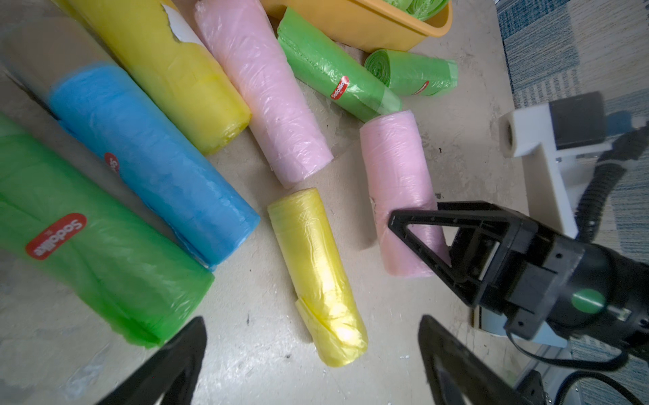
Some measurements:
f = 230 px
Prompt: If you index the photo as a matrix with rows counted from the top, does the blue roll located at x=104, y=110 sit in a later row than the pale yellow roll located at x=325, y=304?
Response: no

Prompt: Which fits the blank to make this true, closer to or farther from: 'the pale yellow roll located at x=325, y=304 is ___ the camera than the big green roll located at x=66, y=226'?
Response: farther from

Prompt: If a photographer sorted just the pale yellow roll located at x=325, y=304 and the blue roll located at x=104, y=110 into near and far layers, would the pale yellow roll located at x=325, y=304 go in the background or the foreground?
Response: the background

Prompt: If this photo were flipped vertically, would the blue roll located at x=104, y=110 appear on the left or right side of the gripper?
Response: left

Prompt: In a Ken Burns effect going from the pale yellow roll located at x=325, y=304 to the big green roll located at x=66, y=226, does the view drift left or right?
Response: left

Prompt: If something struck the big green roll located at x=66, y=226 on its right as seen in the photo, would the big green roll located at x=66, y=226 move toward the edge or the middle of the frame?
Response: the edge

